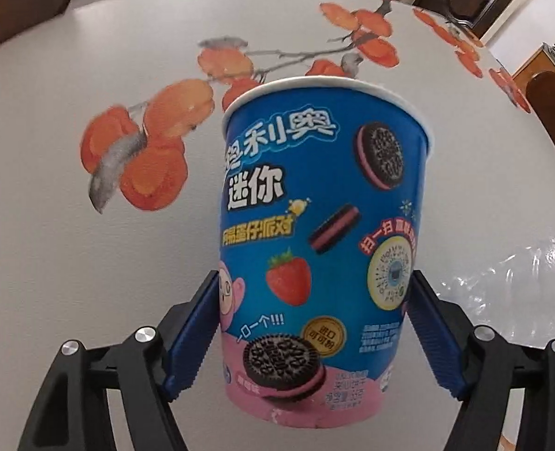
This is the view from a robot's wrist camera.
- the spot at (510,189) observed depth: 0.231 m
- the spot at (299,389) observed depth: 0.076 m
- the spot at (322,190) observed depth: 0.078 m
- the spot at (77,121) observed depth: 0.177 m
- the spot at (462,233) observed depth: 0.199 m
- the spot at (100,190) observed depth: 0.164 m
